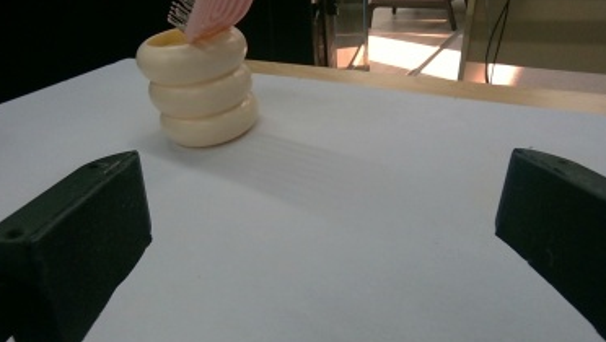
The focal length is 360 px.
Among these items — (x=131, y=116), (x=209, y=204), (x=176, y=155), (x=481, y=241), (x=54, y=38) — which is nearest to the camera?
(x=481, y=241)

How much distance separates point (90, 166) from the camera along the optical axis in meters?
0.080

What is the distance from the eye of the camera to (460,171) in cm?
27.2

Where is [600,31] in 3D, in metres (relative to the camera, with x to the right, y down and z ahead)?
(0.964, -0.452, 1.154)

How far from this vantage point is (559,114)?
325 millimetres

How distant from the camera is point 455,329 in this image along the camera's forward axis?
17.1 centimetres

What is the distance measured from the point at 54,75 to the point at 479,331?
1.367 meters

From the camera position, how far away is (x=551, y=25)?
3.969ft

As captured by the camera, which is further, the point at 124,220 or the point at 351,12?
the point at 351,12

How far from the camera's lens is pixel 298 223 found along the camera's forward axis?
0.806 feet

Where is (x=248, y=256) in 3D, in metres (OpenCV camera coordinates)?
(-0.035, 0.055, 0.226)

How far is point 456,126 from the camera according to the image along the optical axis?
329 millimetres

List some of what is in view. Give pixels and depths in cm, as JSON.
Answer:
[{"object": "holder", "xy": [199, 87], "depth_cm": 31.4}, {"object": "pink brush", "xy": [217, 2], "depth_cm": 27.9}]

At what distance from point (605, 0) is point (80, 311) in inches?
61.12

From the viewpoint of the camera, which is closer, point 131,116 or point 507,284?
point 507,284

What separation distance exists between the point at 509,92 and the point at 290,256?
1.135 feet

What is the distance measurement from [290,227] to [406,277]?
3.27 inches

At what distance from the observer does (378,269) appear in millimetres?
206
